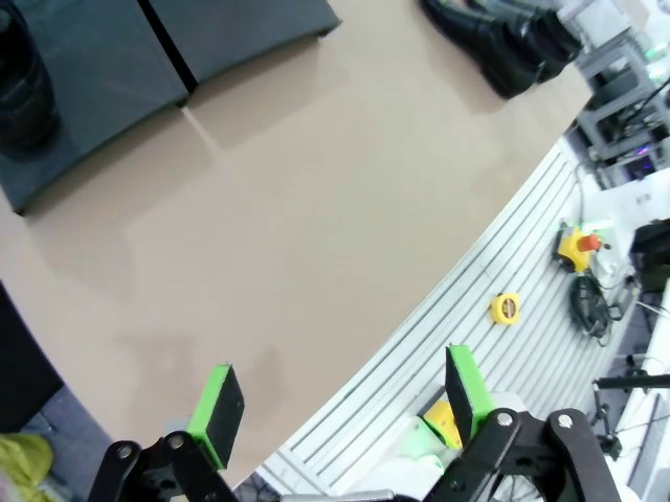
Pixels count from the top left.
* **the spot at pixel column 384, row 476 z-depth:** 52 centimeters
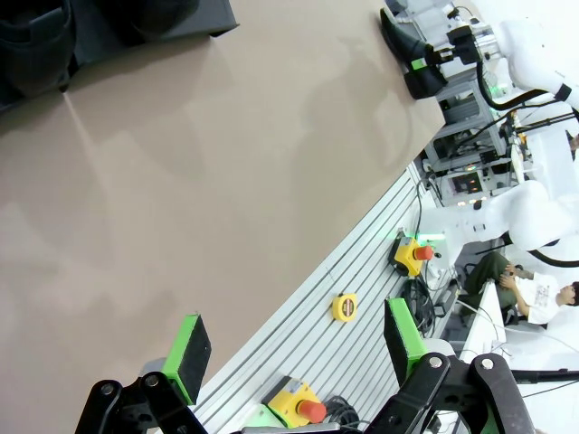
* **the spot at pixel column 542, row 153 z-depth:** 219 centimeters
